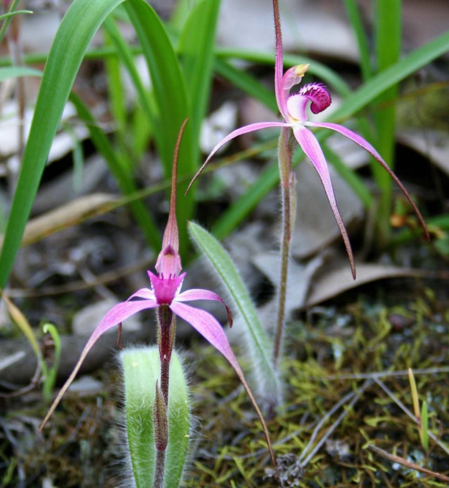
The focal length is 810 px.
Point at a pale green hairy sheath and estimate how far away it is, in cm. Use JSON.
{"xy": [246, 311], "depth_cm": 17.6}
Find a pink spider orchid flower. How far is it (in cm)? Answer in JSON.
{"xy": [168, 304], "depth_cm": 14.1}
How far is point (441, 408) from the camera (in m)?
0.196
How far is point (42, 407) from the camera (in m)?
0.205
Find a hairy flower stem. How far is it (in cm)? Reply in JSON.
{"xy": [286, 231], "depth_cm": 16.9}
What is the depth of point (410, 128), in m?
0.279
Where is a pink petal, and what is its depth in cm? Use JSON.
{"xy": [219, 344], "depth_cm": 13.8}
